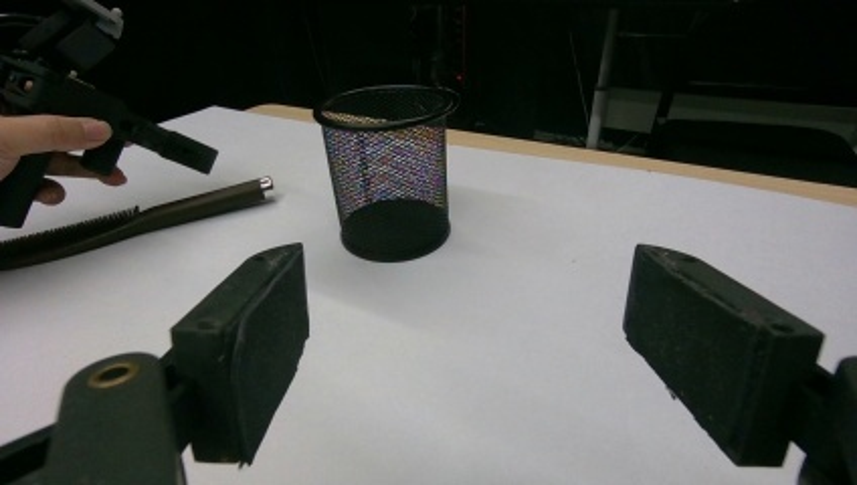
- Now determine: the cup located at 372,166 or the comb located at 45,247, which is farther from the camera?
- The comb is further away.
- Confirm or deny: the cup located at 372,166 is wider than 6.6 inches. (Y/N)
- N
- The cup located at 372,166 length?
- close to 12.7 centimeters
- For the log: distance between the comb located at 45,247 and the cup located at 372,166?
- About 26.2 centimeters, straight-line.
